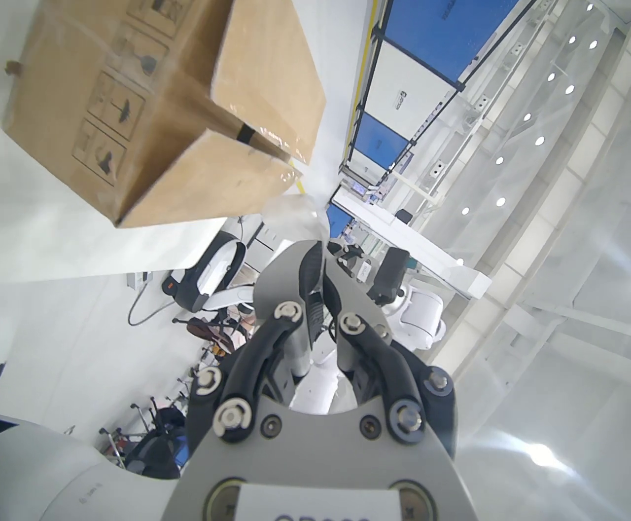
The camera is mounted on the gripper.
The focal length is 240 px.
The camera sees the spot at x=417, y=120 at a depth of 3.20 metres.
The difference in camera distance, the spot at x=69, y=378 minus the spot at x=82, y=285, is 0.32 metres.
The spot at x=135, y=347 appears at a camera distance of 2.16 metres.
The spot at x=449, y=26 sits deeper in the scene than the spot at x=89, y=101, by 1.73 metres.
